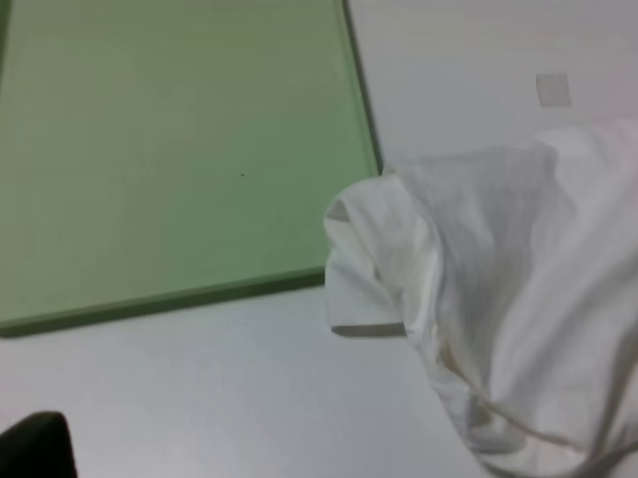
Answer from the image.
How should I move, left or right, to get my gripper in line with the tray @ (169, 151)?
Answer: For the tray @ (169, 151), it's left.
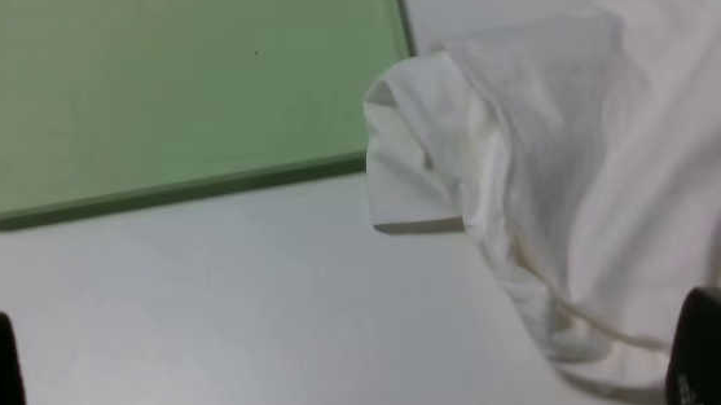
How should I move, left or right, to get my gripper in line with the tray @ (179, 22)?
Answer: For the tray @ (179, 22), it's left.
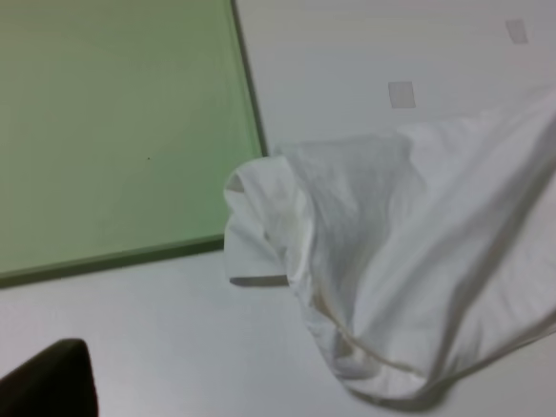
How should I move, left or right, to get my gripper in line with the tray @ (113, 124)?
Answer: For the tray @ (113, 124), it's left.
